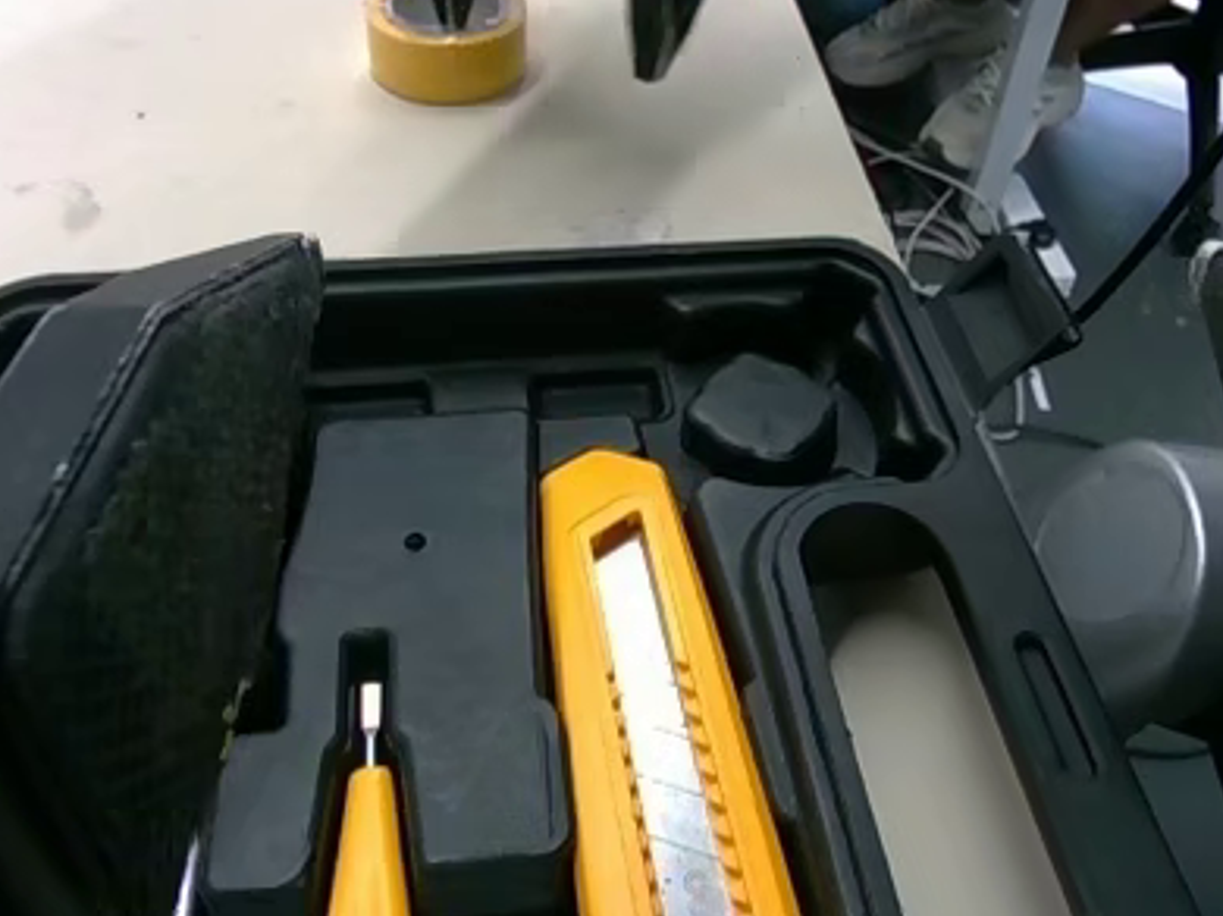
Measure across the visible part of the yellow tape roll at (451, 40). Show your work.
Actual size ≈ 4.8 cm
Edges: (368, 40), (525, 40)
Size in pixels = 525 − 368 = 157 px
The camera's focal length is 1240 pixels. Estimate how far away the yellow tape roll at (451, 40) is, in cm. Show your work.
Distance from the camera = focal length × actual size / size in pixels = 1240 × 4.8 / 157 = 37.9 cm
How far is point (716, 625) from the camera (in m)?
0.215
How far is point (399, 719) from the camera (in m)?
0.193
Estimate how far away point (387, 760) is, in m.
0.194
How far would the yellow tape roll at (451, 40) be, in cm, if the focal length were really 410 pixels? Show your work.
Distance from the camera = focal length × actual size / size in pixels = 410 × 4.8 / 157 = 12.5 cm
